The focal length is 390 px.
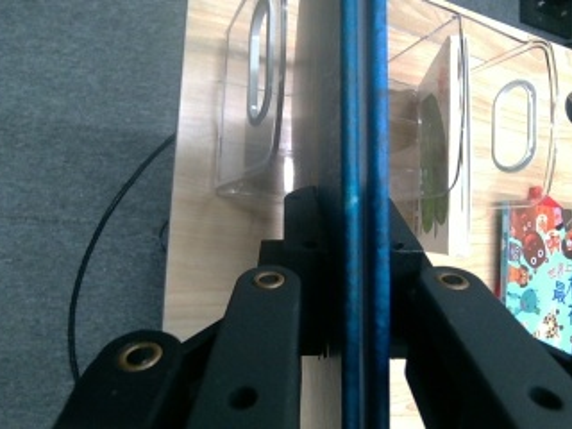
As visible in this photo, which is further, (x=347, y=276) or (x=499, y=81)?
(x=499, y=81)

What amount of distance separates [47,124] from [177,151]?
0.690 m

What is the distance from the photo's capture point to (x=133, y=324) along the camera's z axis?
2.994ft

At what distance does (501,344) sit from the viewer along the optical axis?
0.056 meters

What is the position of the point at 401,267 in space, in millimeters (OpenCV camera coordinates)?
(24, 11, 79)

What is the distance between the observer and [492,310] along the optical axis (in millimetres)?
65

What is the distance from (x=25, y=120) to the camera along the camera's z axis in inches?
33.21

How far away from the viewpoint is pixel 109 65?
2.980ft

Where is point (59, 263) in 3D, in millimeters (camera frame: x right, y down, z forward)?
(-495, 108, 860)

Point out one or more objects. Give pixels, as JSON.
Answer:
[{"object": "clear rack", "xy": [260, 117]}]

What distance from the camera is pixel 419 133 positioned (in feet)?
1.128

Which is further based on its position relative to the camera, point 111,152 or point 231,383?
point 111,152

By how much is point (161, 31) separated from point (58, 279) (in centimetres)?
63.0

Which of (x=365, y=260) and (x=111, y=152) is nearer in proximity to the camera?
(x=365, y=260)

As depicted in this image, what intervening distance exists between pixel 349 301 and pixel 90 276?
93.6 centimetres

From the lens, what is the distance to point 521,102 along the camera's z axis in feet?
1.170

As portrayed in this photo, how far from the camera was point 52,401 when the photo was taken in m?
0.850

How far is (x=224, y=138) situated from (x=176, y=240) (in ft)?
0.325
